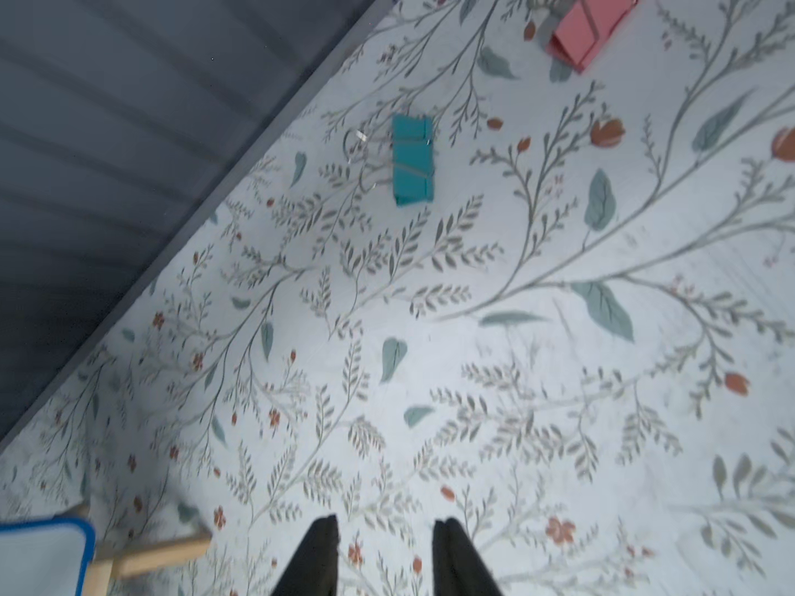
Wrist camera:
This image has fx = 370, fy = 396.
If the teal binder clip at 410,139 were moved slightly leftward in the frame, would it get farther from the pink binder clip at 587,26 in the image?
a) no
b) yes
Answer:
b
Suppose a calibration error shifted a marker from the teal binder clip at 410,139 to the wooden easel. In which direction is the shift, right or left?
a) left
b) right
Answer:
a
If the pink binder clip at 587,26 were pushed straight away from the wooden easel, which way would it move from the camera's view, right or left?
a) left
b) right
Answer:
b
If a depth cutoff kept only the closer of the pink binder clip at 587,26 and the wooden easel, would the pink binder clip at 587,26 be kept?
a) yes
b) no
Answer:
a
